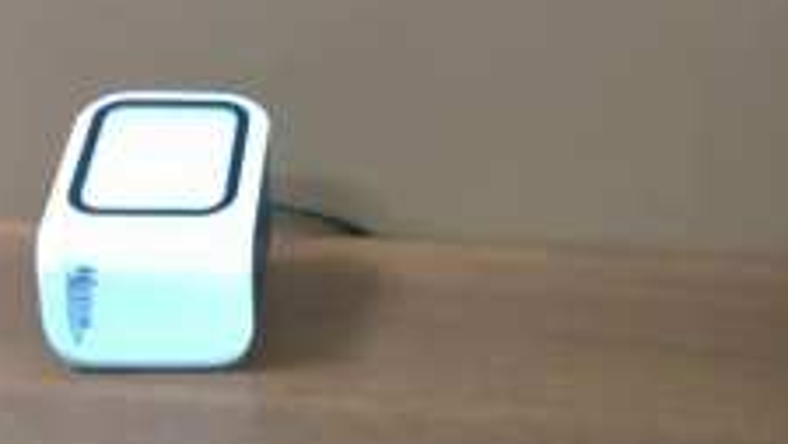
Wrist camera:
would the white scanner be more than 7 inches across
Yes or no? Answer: no
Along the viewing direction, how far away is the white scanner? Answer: 18.8 inches
